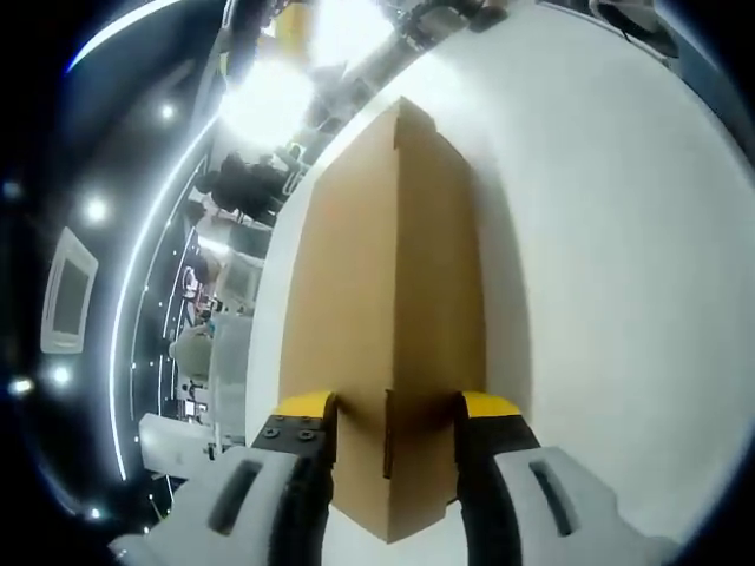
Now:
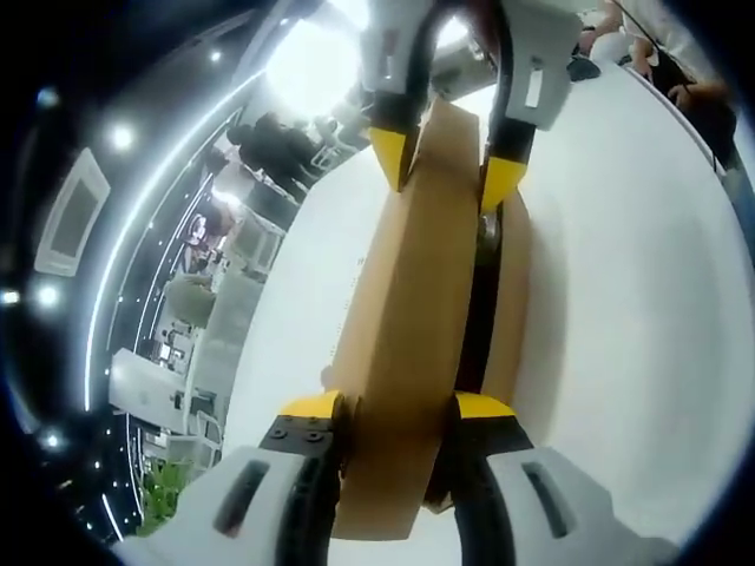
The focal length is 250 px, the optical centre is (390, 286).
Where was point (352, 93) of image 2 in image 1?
[308, 116]
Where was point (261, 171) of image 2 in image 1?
[237, 211]
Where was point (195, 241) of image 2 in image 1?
[190, 293]
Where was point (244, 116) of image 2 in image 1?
[211, 162]
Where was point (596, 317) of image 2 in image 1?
[541, 252]
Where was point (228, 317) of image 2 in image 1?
[226, 357]
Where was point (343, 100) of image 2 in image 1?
[301, 125]
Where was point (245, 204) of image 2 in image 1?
[228, 246]
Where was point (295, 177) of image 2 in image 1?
[271, 209]
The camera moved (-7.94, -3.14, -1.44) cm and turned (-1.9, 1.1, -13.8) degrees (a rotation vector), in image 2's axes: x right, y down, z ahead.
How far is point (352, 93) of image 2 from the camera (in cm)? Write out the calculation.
In image 1: (308, 116)
Lens distortion: too large to triangulate
Depth by eye ≈ 310.5 cm
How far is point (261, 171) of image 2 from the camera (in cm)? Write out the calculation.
In image 1: (237, 211)
Lens distortion: too large to triangulate
Depth by eye ≈ 233.3 cm
